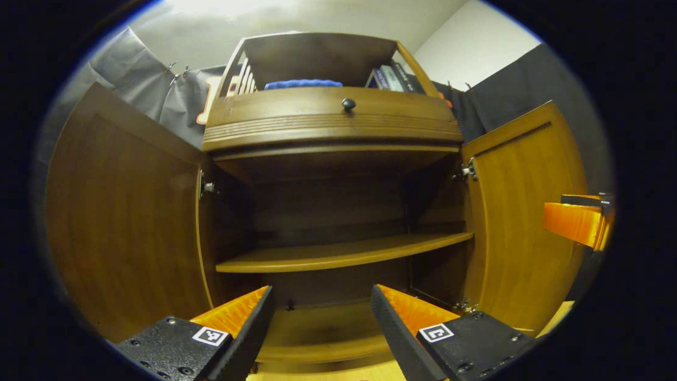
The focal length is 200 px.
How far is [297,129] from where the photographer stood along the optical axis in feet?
0.972

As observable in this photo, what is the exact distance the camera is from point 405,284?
598mm

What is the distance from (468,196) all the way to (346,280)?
0.462 m

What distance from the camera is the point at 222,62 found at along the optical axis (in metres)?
0.693

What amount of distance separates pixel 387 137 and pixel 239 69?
891 mm

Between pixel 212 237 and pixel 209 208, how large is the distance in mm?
56

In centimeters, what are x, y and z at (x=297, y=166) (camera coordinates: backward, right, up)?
(-39.0, -8.3, 5.7)

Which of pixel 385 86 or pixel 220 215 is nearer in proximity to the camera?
pixel 220 215

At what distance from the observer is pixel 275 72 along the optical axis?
61.8cm

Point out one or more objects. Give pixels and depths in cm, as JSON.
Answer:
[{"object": "dark knob", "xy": [348, 103], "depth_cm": 31.1}, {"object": "blue cloth", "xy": [300, 84], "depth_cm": 36.1}, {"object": "wooden shoe cabinet", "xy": [331, 127], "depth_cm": 30.6}]

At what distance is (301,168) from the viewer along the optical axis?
0.421m

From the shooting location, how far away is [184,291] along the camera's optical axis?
0.158m

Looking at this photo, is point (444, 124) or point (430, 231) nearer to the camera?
point (444, 124)

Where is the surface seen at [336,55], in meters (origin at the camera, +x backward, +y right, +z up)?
(-0.574, 0.006, 0.579)

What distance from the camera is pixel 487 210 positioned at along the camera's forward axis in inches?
11.51

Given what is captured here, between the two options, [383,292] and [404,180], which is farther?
[404,180]

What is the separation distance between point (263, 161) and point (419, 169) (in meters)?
0.413

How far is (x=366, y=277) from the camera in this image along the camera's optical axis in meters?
0.582
